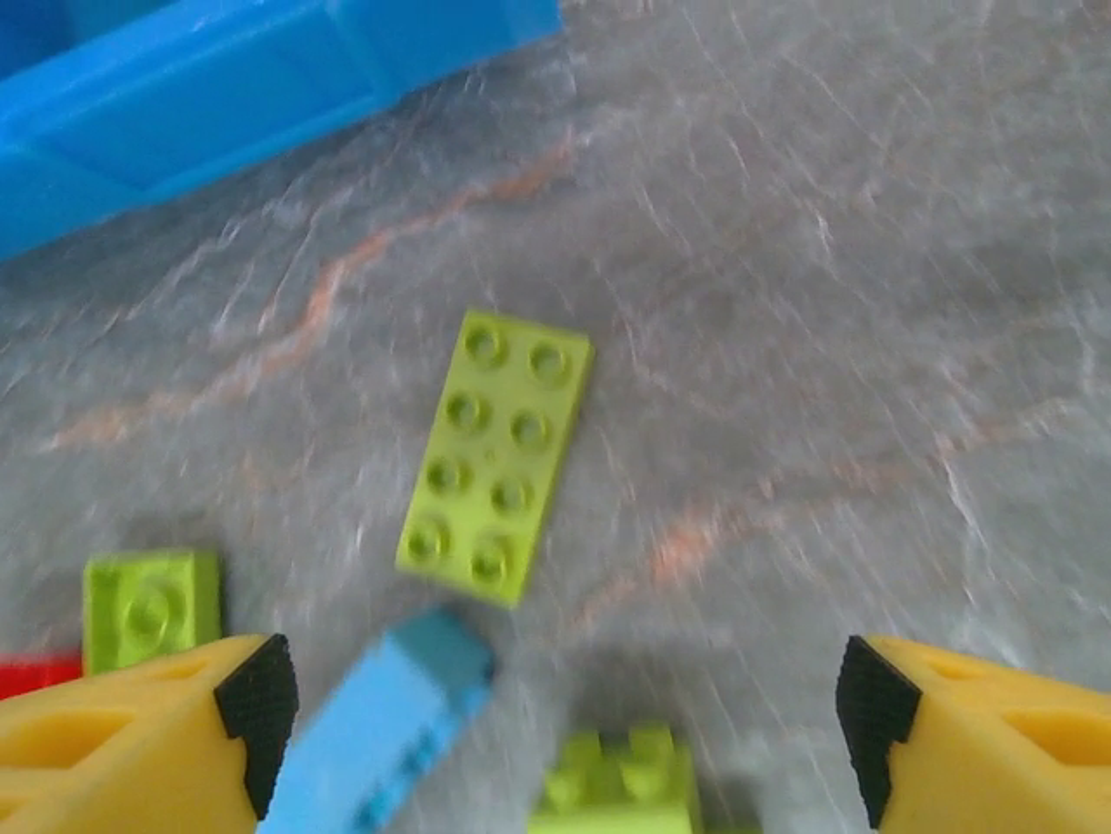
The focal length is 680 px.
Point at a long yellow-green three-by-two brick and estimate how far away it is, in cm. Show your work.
Location: (507, 409)
Endpoints: (455, 585), (532, 324)
Size in pixels = sqrt((532 - 455)**2 + (585 - 324)**2) = 272 px
True size ~ 6.3 cm
Distance = focal length * true size / size in pixels = 680 * 6.3 / 272 = 15.8 cm
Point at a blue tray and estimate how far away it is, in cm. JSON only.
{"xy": [136, 99], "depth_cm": 13.6}
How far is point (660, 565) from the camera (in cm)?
15.8
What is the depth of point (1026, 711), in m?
0.069
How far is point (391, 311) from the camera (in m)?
0.177
